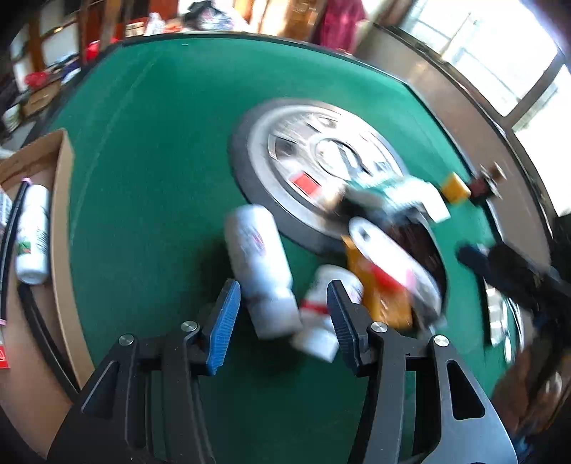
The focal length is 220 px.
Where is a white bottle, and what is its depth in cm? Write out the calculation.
Position in the image: (258, 260)
Edges: (241, 206), (281, 336)
Span in the image = sqrt((281 - 241)**2 + (336 - 206)**2) = 136 px
Actual span ~ 8.3 cm
Depth = focal length * actual span / span in the image = 220 * 8.3 / 136 = 13.4 cm
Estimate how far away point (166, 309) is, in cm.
13.1
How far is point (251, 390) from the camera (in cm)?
12.3
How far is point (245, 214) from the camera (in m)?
0.14
